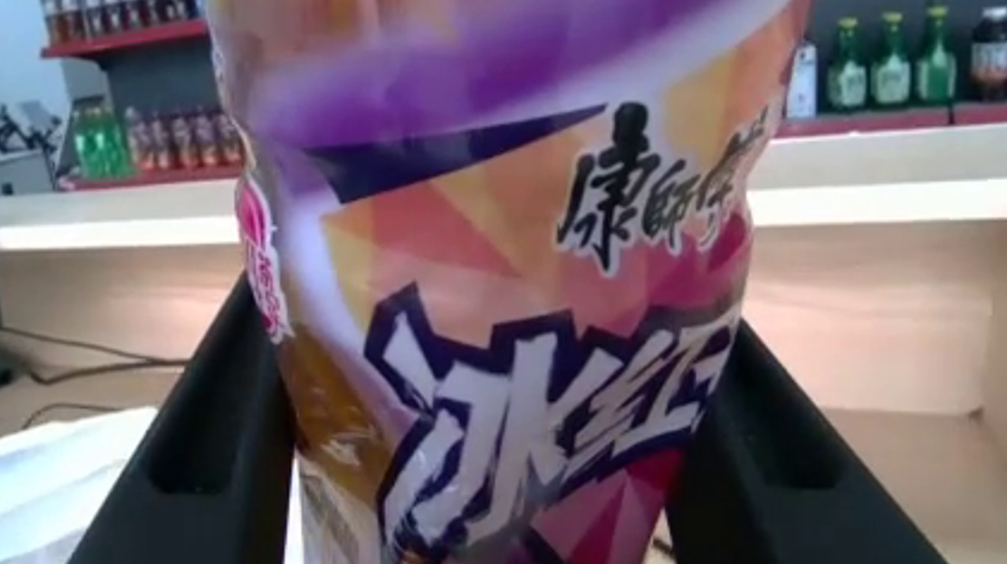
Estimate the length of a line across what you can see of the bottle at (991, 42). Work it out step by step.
Real span ~ 18.6 cm
Edge pixels: (991, 8), (991, 101)
Span in pixels = 101 - 8 = 93 px
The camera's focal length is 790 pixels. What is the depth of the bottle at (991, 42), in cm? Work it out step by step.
Depth = focal length * real span / span in pixels = 790 * 18.6 / 93 = 158.0 cm
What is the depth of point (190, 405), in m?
0.093
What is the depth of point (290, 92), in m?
0.065
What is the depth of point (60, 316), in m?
0.780
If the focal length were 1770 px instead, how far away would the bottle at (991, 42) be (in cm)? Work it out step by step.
Depth = focal length * real span / span in pixels = 1770 * 18.6 / 93 = 354.0 cm
